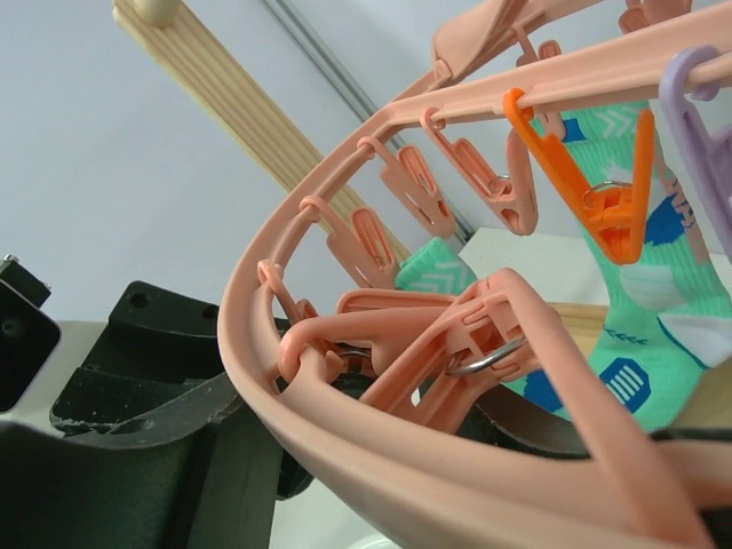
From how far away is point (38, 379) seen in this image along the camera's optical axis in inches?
7.03

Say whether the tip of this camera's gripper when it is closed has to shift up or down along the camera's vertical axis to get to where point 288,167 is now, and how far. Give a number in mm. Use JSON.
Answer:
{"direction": "up", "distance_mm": 118}

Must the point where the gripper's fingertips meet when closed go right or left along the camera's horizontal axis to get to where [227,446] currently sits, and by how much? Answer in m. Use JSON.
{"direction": "left", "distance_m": 0.020}

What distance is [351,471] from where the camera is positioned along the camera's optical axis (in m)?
0.064

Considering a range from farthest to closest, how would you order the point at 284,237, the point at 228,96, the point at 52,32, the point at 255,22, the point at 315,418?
1. the point at 255,22
2. the point at 52,32
3. the point at 228,96
4. the point at 284,237
5. the point at 315,418

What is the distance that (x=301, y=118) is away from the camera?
0.774 metres

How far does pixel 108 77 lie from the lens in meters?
0.645

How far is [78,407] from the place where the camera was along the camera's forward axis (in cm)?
15.8

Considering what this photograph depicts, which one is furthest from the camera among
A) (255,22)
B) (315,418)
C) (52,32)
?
(255,22)

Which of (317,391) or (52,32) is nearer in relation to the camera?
(317,391)

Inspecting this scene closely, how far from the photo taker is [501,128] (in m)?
0.607

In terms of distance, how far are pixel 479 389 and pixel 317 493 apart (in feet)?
2.279

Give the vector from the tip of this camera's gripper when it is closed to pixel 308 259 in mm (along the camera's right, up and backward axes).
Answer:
(-103, 56, -681)

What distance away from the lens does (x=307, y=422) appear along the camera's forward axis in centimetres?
7.6

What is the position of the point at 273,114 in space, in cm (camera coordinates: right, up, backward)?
(-7.9, 14.1, -38.4)

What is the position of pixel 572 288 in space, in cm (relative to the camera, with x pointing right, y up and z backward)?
(29.4, -1.5, -63.6)

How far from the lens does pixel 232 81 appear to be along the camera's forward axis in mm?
364

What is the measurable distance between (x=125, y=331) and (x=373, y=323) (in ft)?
0.440

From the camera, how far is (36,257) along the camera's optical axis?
0.645 metres

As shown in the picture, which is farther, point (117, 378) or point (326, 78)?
point (326, 78)

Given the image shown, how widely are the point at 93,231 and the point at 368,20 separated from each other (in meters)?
0.509

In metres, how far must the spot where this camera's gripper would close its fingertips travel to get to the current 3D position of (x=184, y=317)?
0.085

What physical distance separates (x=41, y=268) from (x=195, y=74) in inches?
18.82

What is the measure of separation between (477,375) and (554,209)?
67.1cm

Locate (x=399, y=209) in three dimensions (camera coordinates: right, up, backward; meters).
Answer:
(0.067, 0.136, -0.890)

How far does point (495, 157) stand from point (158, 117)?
1.699 ft

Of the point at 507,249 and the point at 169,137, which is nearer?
the point at 169,137
